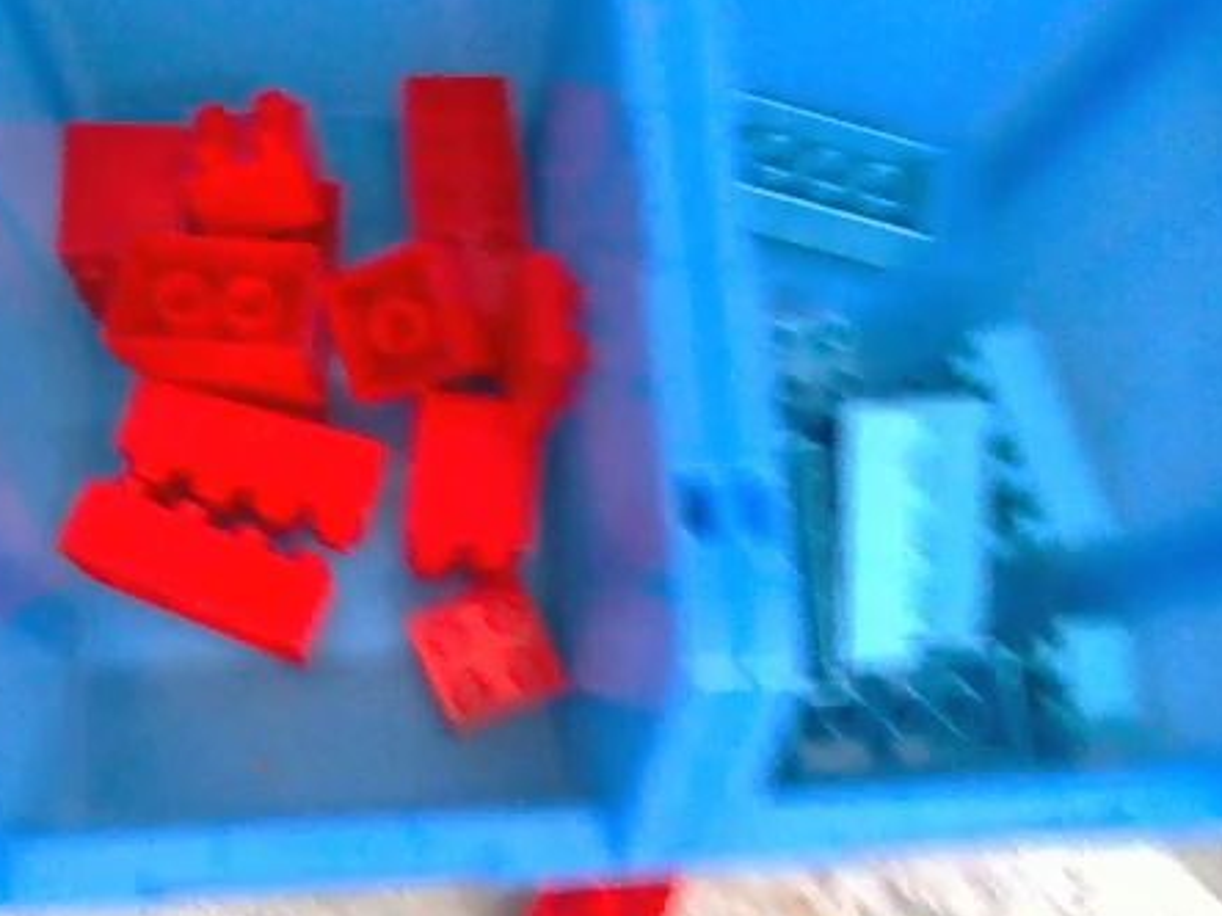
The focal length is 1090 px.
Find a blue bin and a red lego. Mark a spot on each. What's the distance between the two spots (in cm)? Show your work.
Blue bin: at (914, 139), depth ≈ 34.7 cm
Red lego: at (142, 547), depth ≈ 25.8 cm
Difference in the image plane ≈ 25.8 cm
Depth difference = 34.7 - 25.8 = 8.9 cm
Straight-line distance = sqrt(difference in the image plane^2 + depth difference^2) = sqrt(25.8^2 + 8.9^2) = 27.3 cm
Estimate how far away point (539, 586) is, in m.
0.297
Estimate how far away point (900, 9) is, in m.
0.293
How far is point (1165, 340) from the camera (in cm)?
27.8
